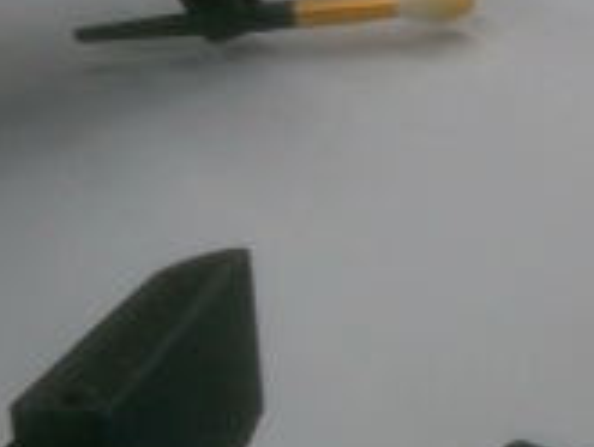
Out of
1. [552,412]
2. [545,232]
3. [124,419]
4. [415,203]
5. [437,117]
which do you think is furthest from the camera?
[437,117]

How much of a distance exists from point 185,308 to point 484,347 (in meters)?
0.15

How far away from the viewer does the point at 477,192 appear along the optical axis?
10.73 inches

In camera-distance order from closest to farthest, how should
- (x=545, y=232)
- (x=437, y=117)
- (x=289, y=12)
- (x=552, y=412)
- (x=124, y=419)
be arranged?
1. (x=124, y=419)
2. (x=552, y=412)
3. (x=545, y=232)
4. (x=437, y=117)
5. (x=289, y=12)

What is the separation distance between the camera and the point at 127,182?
317 millimetres

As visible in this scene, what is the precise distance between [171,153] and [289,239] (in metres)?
0.08

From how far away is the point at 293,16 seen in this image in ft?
1.17

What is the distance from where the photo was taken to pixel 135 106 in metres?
0.36

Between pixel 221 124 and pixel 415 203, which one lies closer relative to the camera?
pixel 415 203

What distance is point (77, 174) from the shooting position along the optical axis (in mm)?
326

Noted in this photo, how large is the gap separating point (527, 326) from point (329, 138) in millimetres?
123

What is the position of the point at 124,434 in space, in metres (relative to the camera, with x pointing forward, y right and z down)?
(0.070, -0.014, 0.018)

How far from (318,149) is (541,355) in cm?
13.1

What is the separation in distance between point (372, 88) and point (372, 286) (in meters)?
0.12

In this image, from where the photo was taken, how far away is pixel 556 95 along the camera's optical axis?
307 mm

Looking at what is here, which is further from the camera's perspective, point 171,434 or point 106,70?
point 106,70

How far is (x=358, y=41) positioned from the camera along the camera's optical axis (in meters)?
0.37

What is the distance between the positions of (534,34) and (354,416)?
0.21m

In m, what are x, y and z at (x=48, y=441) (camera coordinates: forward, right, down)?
(0.069, -0.020, 0.018)

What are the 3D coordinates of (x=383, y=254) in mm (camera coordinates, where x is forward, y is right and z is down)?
(260, 29, 10)

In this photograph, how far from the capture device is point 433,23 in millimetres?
369

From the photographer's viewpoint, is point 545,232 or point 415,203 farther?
point 415,203

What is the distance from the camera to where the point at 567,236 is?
0.811 ft
